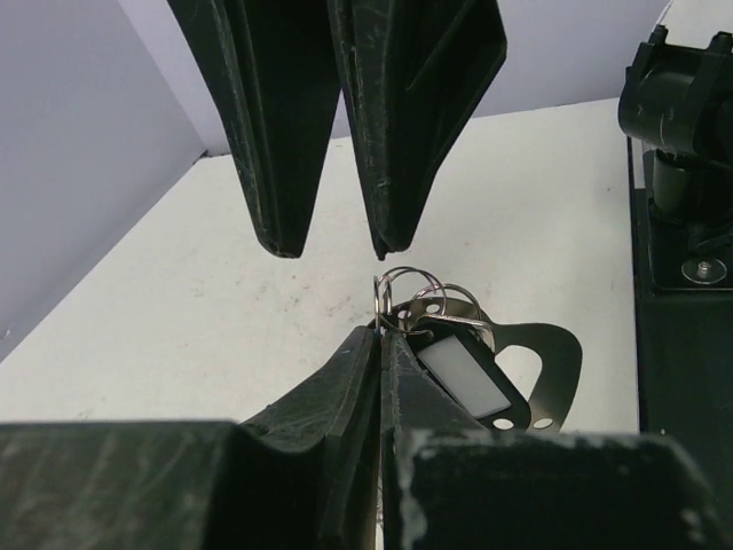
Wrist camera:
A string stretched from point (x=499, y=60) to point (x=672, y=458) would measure 0.146 meters.
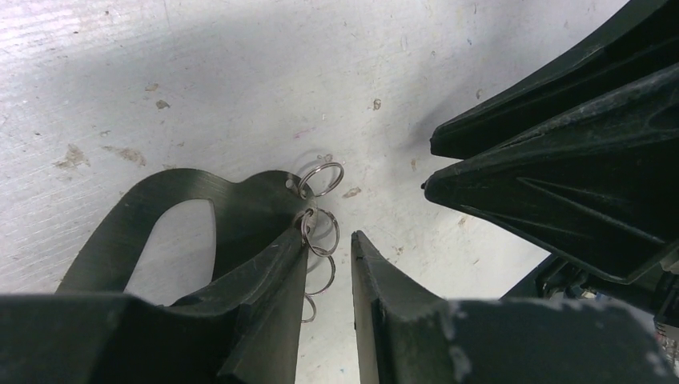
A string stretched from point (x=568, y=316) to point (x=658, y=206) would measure 0.118 meters.
